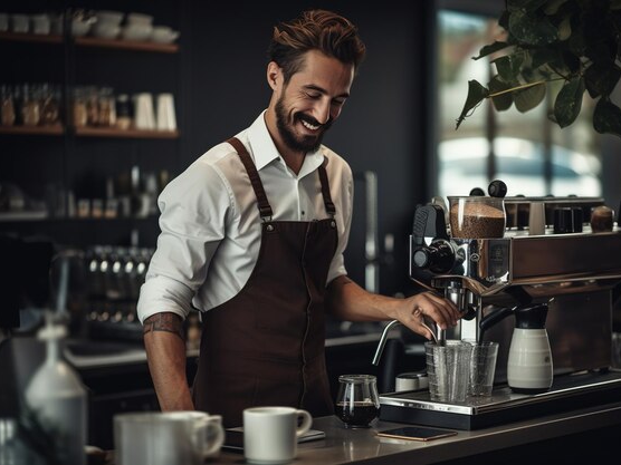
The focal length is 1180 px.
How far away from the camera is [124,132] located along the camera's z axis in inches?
210

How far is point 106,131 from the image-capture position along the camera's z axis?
17.2 ft

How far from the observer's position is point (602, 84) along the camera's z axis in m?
3.01

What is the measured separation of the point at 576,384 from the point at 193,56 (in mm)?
3390

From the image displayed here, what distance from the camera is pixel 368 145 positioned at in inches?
271

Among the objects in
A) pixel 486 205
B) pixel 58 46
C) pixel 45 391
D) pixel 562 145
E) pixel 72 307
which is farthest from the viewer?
pixel 562 145

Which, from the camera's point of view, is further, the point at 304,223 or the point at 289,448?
the point at 304,223

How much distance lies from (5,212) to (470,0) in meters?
3.73

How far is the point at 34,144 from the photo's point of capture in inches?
206

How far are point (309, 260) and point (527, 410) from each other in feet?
2.24

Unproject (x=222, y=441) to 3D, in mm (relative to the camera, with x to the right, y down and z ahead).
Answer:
(-160, 382, 2162)

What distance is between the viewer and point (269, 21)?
20.7ft

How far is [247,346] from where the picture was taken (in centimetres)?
298

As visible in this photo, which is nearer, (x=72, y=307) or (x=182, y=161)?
(x=72, y=307)

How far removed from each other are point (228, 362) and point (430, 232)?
0.62 meters

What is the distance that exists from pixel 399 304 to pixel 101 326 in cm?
246

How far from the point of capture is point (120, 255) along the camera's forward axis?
17.2 ft

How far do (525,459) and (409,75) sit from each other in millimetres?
4572

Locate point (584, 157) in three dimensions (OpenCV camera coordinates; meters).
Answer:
(2.12, -0.58, 9.10)

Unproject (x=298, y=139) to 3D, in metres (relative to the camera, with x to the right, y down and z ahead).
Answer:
(-0.03, -0.23, 2.96)

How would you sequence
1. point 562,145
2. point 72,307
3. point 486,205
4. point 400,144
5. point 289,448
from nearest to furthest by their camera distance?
point 289,448, point 486,205, point 72,307, point 400,144, point 562,145

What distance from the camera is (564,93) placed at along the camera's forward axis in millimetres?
3086

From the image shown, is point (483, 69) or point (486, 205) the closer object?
point (486, 205)
